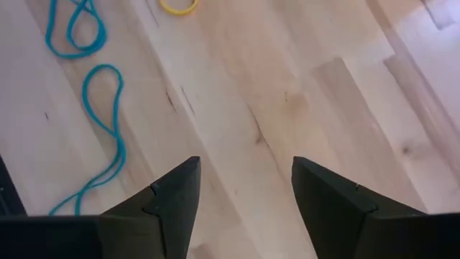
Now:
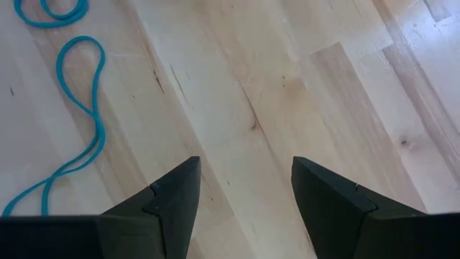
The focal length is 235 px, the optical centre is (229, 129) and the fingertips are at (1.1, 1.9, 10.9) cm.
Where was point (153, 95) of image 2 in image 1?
[166, 114]
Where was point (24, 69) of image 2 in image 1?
[55, 96]
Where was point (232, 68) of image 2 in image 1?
[237, 87]
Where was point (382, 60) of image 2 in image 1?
[383, 71]
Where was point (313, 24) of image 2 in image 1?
[313, 40]
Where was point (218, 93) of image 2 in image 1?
[225, 110]
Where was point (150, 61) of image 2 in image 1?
[162, 83]
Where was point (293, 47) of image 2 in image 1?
[294, 63]
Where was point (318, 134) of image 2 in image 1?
[320, 144]
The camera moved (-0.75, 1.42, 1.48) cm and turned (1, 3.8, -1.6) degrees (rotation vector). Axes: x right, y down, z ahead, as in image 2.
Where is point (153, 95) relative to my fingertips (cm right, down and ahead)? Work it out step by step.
Same point in image 1: (166, 114)
Lens distortion: small
Without the rotation = (166, 114) rotated by (-1, -3.8, 1.6) degrees = (149, 116)
Disparity in y = 116 - 95 = 21 px
Pixels from centre = 116 - 129 = -13 px
Depth = (focal length · move down - pixels from centre · move ahead) / disparity = (235 · 1.42 - (-13) · 1.48) / 21 = (333.7 - (-19.24)) / 21 = 352.94 / 21 = 16.8 cm
Right of the camera = (x - centre x) · depth / focal length = (153 - 229) · 16.8 / 235 = -5.4 cm
Down from the camera = (y - centre y) · depth / focal length = (95 - 129) · 16.8 / 235 = -2.4 cm
Offset = (right, down, depth) - fingertips = (-5.4, -2.4, 16.8) - (1.1, 1.9, 10.9) = (-6.5, -4.3, 5.9) cm
Between the fingers? no
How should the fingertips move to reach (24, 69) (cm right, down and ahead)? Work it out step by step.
Same point in image 1: (55, 96)
Lens distortion: small
Without the rotation = (55, 96) rotated by (-1, -3.8, 1.6) degrees = (31, 93)
Disparity in y = 93 - 69 = 24 px
Pixels from centre = 93 - 129 = -36 px
Depth = (focal length · move down - pixels from centre · move ahead) / disparity = (235 · 1.42 - (-36) · 1.48) / 24 = (333.7 - (-53.28)) / 24 = 386.98 / 24 = 16.1 cm
Right of the camera ≈ -14.3 cm
Down from the camera ≈ -4.2 cm
Offset = (right, down, depth) - fingertips = (-14.3, -4.2, 16.1) - (1.1, 1.9, 10.9) = (-15.4, -6.1, 5.2) cm
Between the fingers? no
